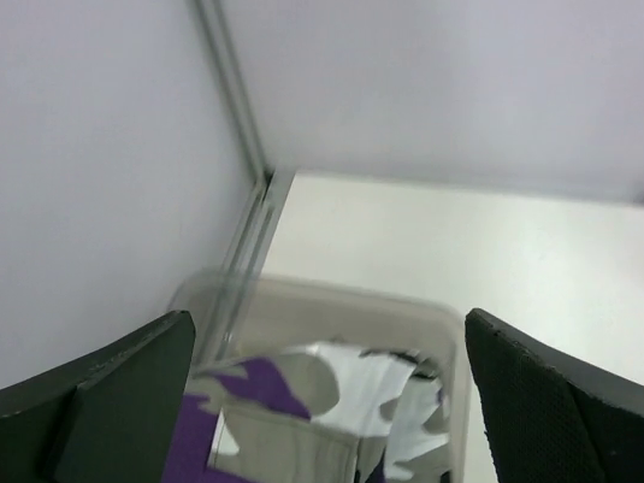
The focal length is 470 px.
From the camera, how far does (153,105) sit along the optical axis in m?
0.47

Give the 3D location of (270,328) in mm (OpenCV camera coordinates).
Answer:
(-60, 100, 539)

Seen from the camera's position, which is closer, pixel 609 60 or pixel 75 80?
pixel 75 80

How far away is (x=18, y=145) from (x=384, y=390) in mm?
314

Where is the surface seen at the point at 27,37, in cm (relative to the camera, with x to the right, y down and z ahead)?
(-20.0, -13.8, 32.0)

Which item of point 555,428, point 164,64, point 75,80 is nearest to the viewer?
point 555,428

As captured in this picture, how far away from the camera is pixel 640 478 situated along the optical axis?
0.06 meters

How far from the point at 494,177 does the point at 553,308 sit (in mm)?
206

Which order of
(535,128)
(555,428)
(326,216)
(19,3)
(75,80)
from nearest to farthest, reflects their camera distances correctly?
1. (555,428)
2. (19,3)
3. (75,80)
4. (535,128)
5. (326,216)

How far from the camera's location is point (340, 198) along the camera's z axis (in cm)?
67.4

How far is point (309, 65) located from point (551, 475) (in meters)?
0.56

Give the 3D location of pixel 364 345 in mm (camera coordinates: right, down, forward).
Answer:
(46, 113, 511)

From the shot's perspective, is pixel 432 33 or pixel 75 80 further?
pixel 432 33

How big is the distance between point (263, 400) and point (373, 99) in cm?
39.0

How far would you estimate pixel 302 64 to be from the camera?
579mm

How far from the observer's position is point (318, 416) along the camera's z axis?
1.241 feet

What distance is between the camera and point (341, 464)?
346 mm

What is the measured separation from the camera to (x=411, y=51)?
1.753 feet

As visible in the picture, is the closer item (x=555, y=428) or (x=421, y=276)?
(x=555, y=428)

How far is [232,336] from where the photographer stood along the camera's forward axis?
0.55 meters

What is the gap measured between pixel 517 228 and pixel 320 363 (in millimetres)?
351

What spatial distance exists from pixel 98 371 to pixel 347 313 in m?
0.40

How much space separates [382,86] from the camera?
1.902 ft
